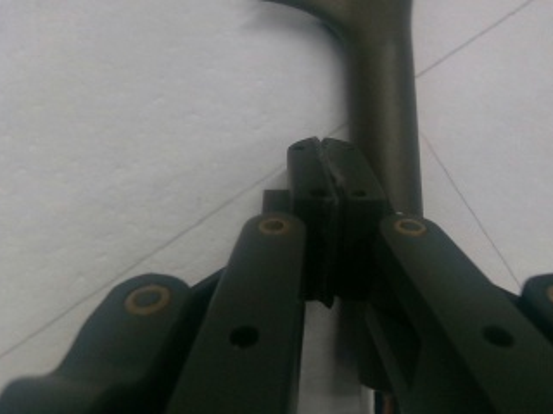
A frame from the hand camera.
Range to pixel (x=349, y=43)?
About 10.1 cm

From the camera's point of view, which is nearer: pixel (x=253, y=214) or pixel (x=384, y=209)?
Pixel (x=384, y=209)

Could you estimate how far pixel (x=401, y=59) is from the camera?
About 10.1 cm

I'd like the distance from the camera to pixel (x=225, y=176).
About 10.7 cm

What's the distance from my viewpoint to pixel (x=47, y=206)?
About 10.1 cm

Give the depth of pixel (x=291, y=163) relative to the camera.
About 9.1 cm

